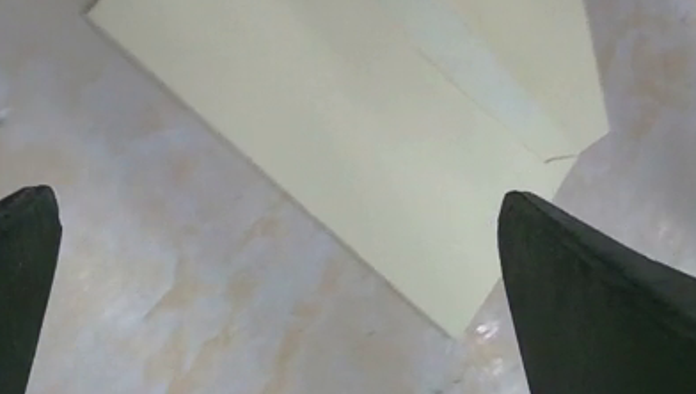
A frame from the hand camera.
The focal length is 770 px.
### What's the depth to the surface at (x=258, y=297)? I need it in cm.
31.2 centimeters.

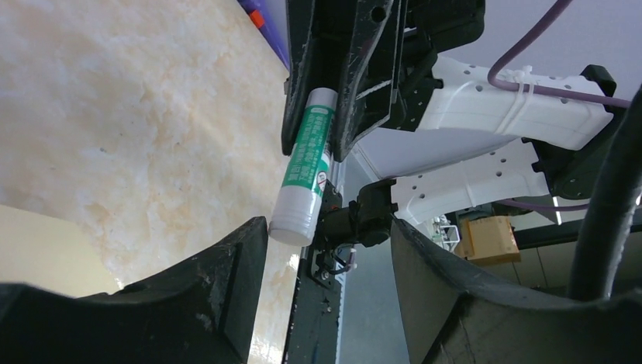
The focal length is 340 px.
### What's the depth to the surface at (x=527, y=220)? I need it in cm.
407.4 centimeters.

